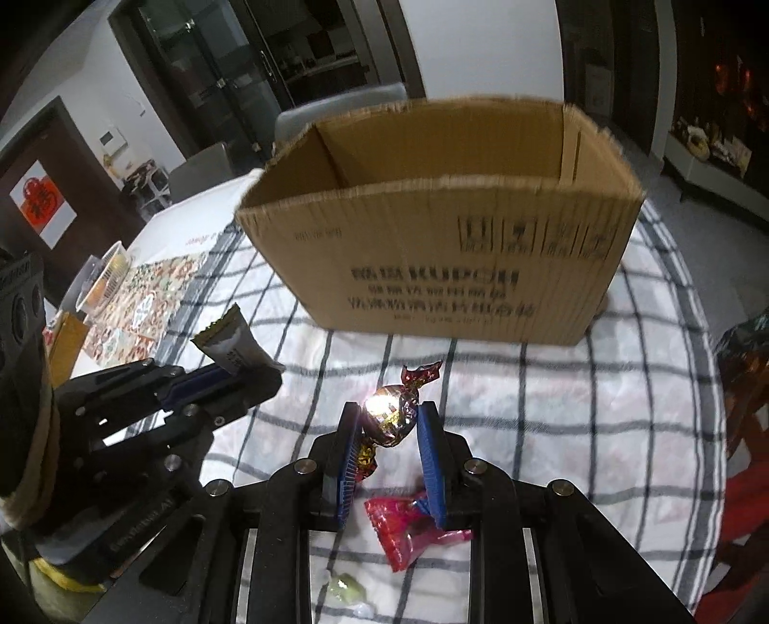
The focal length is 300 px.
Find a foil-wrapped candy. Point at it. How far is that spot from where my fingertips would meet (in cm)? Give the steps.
Where the fingertips would meet: pixel (391, 412), depth ≈ 12.9 cm
Foil-wrapped candy: pixel (390, 410), depth ≈ 12.0 cm
Ahead = object depth - fingertip depth = 12.0 - 12.9 = -0.9 cm
Right of the fingertips ≈ 0.0 cm
Down from the fingertips ≈ -0.3 cm
Straight-line distance = √(ahead² + right² + down²) = √((-0.9)² + 0.0² + (-0.3)²) = 0.9 cm
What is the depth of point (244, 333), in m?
0.120
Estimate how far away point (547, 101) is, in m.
0.159
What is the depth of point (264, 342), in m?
0.301
